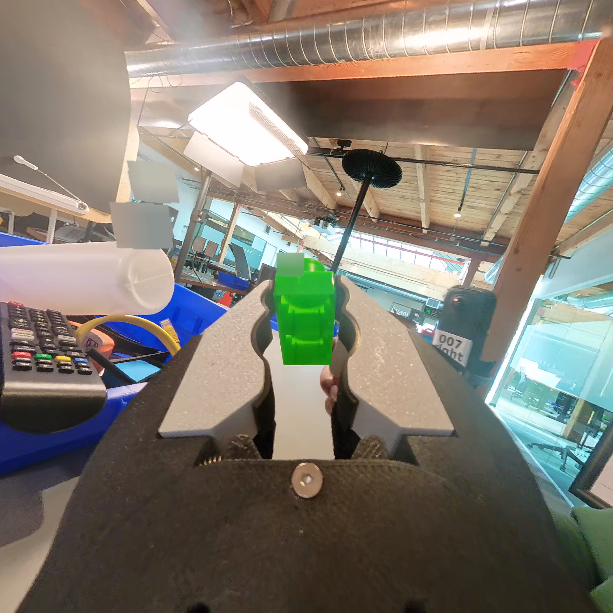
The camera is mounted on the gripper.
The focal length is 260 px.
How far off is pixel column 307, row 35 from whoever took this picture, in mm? The camera is 1793 millimetres from pixel column 307, row 35.
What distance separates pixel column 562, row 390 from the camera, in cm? 351.7 centimetres or so.
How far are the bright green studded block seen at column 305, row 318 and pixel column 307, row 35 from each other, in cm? Somewhere around 251.5 centimetres.
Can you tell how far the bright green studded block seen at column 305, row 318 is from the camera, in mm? Around 140 millimetres.
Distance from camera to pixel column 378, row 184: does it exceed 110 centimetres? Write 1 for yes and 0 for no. 1
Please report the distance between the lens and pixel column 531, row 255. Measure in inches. It's roughly 56.8 inches from the lens.
